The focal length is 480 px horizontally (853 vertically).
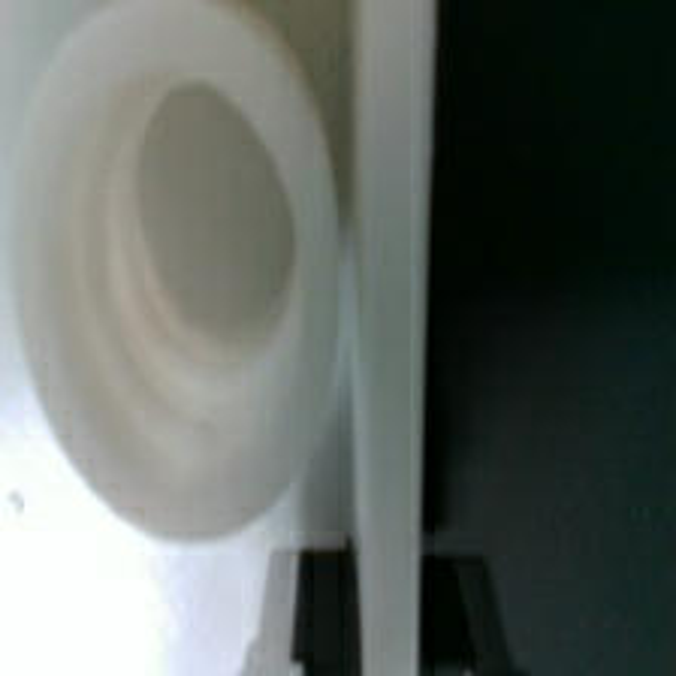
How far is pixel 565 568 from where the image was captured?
10.6cm

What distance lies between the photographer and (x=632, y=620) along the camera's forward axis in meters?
0.11

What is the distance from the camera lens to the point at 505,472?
101mm

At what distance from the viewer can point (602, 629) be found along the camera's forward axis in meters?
0.11

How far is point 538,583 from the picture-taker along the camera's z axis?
106 mm

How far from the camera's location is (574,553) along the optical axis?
0.345 feet

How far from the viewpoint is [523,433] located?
9.9cm
